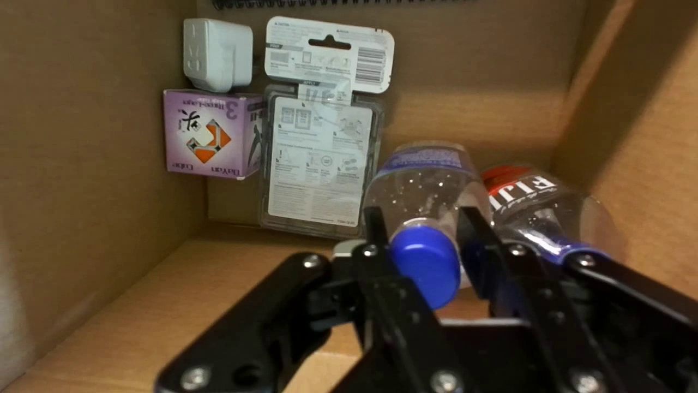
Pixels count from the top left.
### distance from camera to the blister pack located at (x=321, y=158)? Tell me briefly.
Close to 0.334 m.

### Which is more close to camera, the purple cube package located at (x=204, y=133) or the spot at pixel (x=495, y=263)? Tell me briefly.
That would be the spot at pixel (x=495, y=263).

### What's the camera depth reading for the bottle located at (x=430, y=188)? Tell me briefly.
The camera is 0.190 m from the bottle located at (x=430, y=188).

